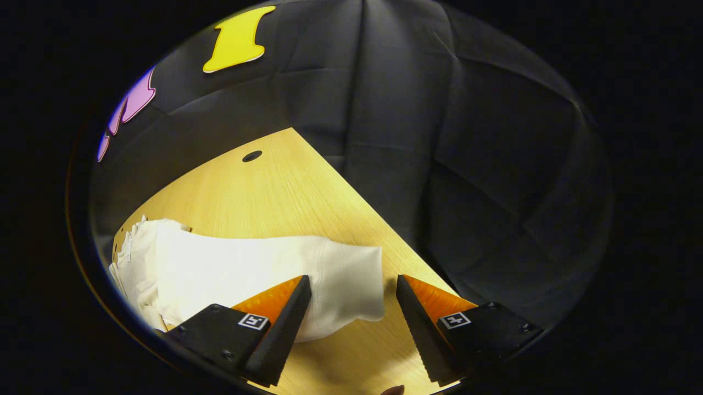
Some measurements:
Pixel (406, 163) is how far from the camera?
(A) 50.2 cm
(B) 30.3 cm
(A)
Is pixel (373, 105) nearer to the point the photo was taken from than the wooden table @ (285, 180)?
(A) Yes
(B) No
(B)
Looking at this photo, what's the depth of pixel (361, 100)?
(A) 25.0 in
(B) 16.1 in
(B)
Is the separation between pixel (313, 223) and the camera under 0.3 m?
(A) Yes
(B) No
(A)
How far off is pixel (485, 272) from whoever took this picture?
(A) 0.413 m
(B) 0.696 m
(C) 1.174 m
(A)
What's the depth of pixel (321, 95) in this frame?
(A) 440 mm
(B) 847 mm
(A)
